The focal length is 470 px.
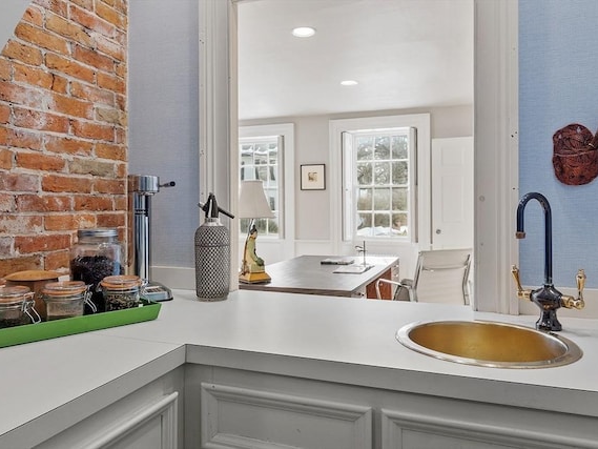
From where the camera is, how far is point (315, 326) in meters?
1.21

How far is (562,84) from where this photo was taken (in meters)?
1.31

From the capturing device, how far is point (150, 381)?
0.94m

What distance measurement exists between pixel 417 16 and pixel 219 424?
2670 mm

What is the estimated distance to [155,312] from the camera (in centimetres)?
128

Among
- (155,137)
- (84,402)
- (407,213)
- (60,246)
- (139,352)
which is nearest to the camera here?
(84,402)

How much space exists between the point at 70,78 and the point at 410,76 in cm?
328

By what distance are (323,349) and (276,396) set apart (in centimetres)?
14

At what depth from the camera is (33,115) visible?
1.40 m

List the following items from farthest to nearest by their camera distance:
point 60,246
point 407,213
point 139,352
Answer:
point 407,213 > point 60,246 > point 139,352

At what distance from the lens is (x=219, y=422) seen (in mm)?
1049

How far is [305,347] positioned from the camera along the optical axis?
3.35 ft

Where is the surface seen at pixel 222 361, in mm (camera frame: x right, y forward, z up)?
(-168, 1023, -299)

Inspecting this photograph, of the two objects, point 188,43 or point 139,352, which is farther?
point 188,43

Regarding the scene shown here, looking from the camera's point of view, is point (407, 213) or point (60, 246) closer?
point (60, 246)

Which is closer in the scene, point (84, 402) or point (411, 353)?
point (84, 402)

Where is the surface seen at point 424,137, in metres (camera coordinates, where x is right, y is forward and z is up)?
(1.49, 5.58, 1.04)

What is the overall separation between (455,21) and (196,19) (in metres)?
1.91

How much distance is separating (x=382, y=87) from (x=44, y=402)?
438cm

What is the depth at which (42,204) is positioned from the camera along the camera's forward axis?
4.74 ft

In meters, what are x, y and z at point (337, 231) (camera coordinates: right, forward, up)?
(0.49, 5.94, -0.09)

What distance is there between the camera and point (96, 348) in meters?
1.00

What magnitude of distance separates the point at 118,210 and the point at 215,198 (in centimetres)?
39
